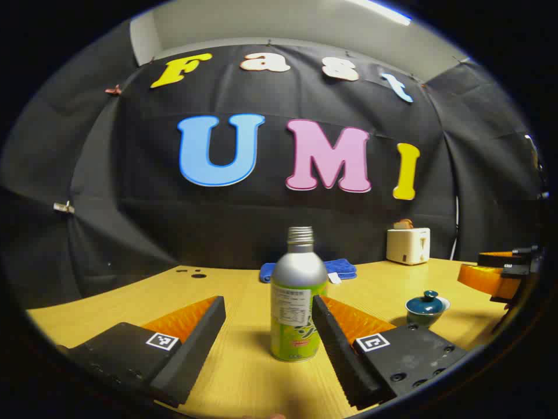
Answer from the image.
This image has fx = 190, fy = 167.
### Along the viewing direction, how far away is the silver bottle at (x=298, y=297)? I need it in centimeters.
17.7 cm

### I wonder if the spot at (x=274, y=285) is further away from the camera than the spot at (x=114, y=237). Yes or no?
no

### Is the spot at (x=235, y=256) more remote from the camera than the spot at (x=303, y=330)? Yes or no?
yes

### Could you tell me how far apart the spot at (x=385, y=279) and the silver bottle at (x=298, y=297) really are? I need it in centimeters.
50.0 cm

